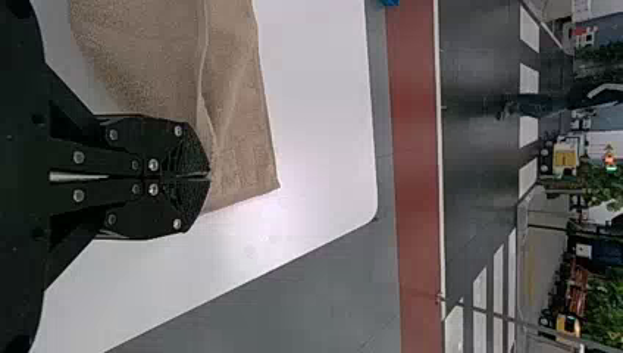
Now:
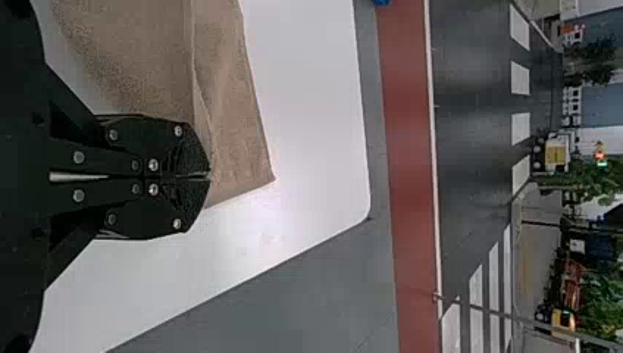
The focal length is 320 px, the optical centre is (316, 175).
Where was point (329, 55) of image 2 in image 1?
[338, 57]
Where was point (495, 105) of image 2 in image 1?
[503, 107]
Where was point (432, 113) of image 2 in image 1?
[439, 115]
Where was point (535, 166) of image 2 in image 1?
[542, 170]
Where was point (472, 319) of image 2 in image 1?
[475, 322]
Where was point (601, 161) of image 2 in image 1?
[611, 165]
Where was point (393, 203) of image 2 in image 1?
[398, 204]
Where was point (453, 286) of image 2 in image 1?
[457, 287]
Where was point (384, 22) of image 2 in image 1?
[392, 22]
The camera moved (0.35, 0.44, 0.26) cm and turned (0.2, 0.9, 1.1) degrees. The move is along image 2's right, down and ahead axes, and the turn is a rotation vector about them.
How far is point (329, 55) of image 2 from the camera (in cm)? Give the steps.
Same point in image 1: (338, 57)
Lens distortion: small
Without the rotation = (338, 57) rotated by (-0.2, -0.9, -1.1) degrees = (331, 58)
Parallax in y = 58 - 55 = 3 px, too small to triangulate
Depth ≈ 54.9 cm
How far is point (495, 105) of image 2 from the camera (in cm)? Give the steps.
Same point in image 1: (503, 107)
Lens distortion: small
Without the rotation = (503, 107) rotated by (-0.2, -0.9, -1.1) degrees = (495, 105)
Parallax in x = 495 - 495 = 0 px, too small to triangulate
Depth ≈ 477.6 cm
